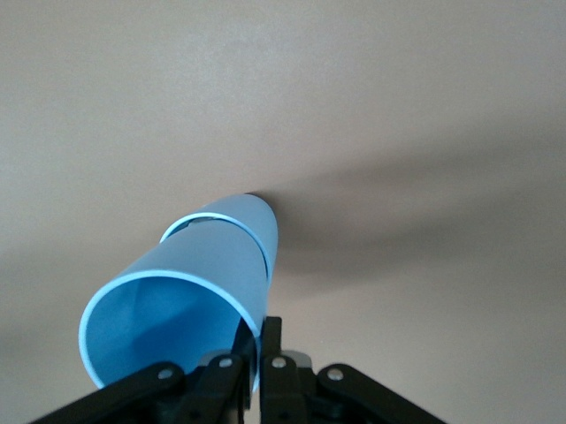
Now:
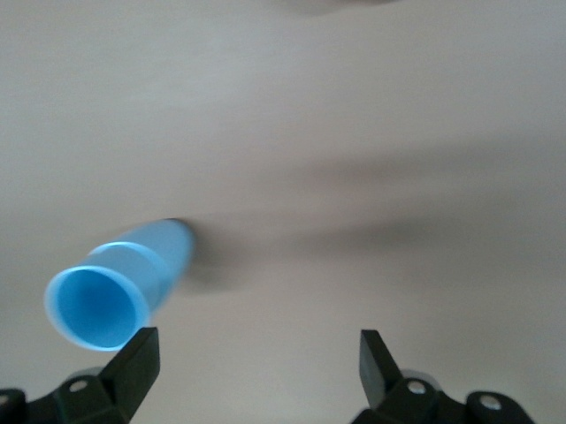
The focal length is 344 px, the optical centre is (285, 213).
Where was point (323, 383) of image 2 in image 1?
[465, 389]
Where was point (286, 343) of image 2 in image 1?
[413, 338]
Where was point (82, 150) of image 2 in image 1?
[135, 119]
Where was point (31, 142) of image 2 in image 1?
[75, 119]
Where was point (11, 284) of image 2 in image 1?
[71, 298]
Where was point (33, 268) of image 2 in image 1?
[93, 276]
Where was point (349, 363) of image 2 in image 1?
[501, 358]
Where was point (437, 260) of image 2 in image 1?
out of view
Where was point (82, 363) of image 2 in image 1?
hidden
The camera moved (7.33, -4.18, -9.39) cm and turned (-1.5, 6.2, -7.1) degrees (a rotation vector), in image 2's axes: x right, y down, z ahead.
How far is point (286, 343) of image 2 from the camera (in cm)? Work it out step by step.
Same point in image 1: (413, 338)
Lens distortion: small
With the camera's turn undone = (413, 338) rotated by (1.5, -6.2, 7.1) degrees = (356, 336)
Disparity in x = 356 - 286 = 70 px
Pixels from centre = 356 - 285 = 71 px
Depth = (focal length * move right - pixels from centre * move ahead) / disparity = (344 * 7.33 - 71 * (-9.39)) / 70 = (2521.52 - (-666.69)) / 70 = 3188.21 / 70 = 45.5 cm
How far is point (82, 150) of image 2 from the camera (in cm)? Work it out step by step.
Same point in image 1: (135, 119)
Lens distortion: small
With the camera's turn undone = (135, 119) rotated by (1.5, -6.2, 7.1) degrees = (101, 82)
Disparity in y = 82 - 150 = -68 px
Pixels from centre = 82 - 213 = -131 px
Depth = (focal length * move down - pixels from centre * move ahead) / disparity = (344 * (-4.18) - (-131) * (-9.39)) / (-68) = (-1437.92 - 1230.09) / (-68) = -2668.01 / (-68) = 39.2 cm
